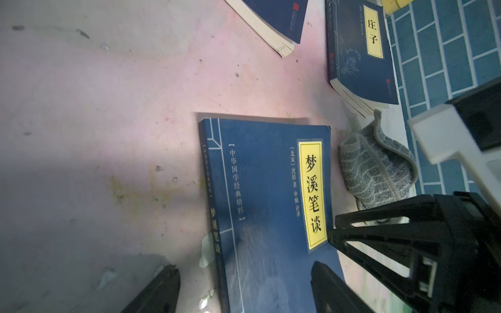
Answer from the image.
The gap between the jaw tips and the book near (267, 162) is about 6.8 cm.
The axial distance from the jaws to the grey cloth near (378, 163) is 15.0 cm.
